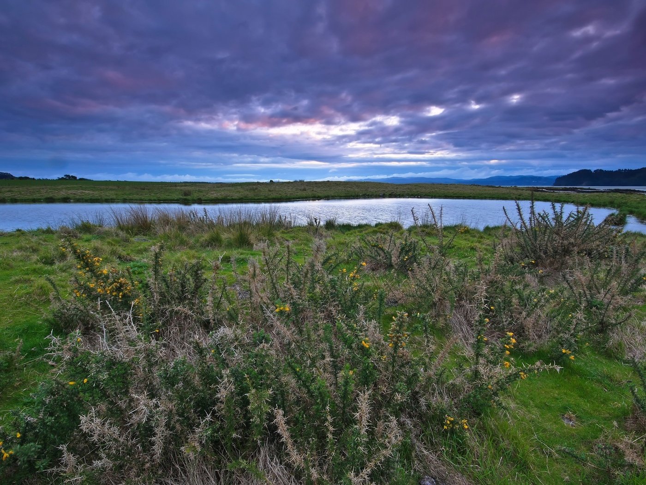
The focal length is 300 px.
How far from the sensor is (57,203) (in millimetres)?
32062

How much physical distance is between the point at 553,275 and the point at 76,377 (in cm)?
738

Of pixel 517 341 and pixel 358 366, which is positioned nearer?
pixel 358 366

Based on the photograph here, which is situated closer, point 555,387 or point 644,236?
point 555,387

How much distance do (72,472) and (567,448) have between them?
10.1ft

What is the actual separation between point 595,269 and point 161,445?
18.6 ft

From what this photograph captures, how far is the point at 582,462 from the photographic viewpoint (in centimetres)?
205

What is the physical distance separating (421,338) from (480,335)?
109 centimetres

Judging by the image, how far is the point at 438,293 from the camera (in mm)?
3879

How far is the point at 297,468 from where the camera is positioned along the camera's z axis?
1909mm

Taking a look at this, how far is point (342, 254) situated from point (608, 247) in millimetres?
5647

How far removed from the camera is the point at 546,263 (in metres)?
6.23

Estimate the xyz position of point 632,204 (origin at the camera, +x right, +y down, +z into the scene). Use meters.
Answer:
(28.54, -3.47, 27.72)

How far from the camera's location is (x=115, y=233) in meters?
10.6

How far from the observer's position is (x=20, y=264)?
19.0ft

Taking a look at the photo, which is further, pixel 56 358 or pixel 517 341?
pixel 517 341

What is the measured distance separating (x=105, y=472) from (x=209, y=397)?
2.12 ft

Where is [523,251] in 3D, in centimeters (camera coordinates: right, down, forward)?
(447, 21, 669)

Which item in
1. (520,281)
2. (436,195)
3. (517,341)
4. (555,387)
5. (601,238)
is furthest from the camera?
(436,195)

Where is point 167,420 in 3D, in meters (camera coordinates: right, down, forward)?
(-0.98, 1.13, 1.91)

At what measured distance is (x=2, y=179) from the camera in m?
75.4

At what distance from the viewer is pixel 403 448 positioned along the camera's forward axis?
2.04 m

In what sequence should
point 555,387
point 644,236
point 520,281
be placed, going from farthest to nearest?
point 644,236
point 520,281
point 555,387
